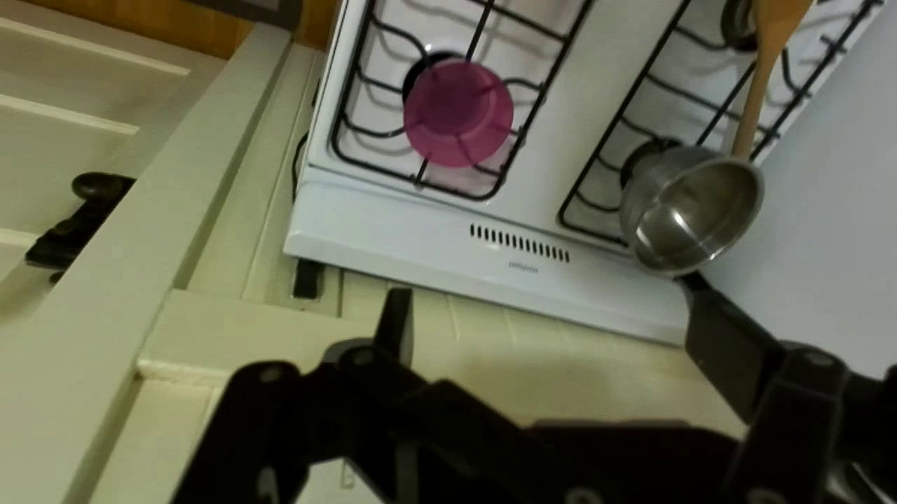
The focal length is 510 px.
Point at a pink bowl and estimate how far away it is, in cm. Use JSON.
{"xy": [459, 103], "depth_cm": 56.2}
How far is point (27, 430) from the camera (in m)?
0.362
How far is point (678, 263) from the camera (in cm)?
67.7
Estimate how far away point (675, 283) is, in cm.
80.1
